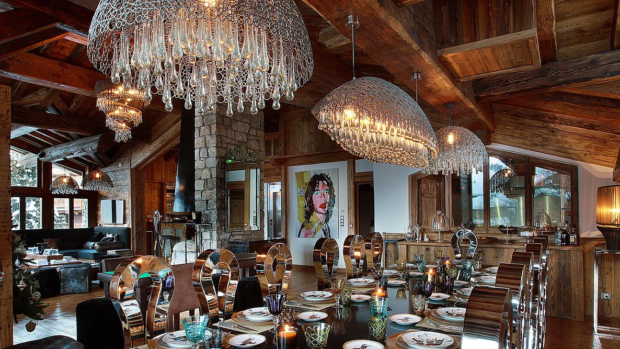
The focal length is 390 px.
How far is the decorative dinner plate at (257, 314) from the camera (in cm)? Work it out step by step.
Endpoints: (244, 318), (272, 315)
Physical size: about 14.9 cm
Size in the image = sqrt((272 - 244)^2 + (318 - 315)^2) = 28 px
Distance = focal length * physical size / size in the image = 390 * 14.9 / 28 = 207.5 cm
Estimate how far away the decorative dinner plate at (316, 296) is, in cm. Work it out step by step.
Endpoints: (299, 297), (333, 294)
Physical size: about 21.3 cm
Size in the image = sqrt((333 - 299)^2 + (297 - 294)^2) = 34 px
Distance = focal length * physical size / size in the image = 390 * 21.3 / 34 = 244.3 cm
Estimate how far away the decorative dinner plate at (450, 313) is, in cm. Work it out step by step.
Endpoints: (435, 312), (465, 314)
Physical size: about 15.0 cm
Size in the image = sqrt((465 - 435)^2 + (314 - 312)^2) = 30 px
Distance = focal length * physical size / size in the image = 390 * 15.0 / 30 = 195.0 cm
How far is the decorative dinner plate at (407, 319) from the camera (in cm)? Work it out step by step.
Endpoints: (389, 318), (421, 318)
Physical size: about 15.7 cm
Size in the image = 421 - 389 = 32 px
Distance = focal length * physical size / size in the image = 390 * 15.7 / 32 = 191.3 cm
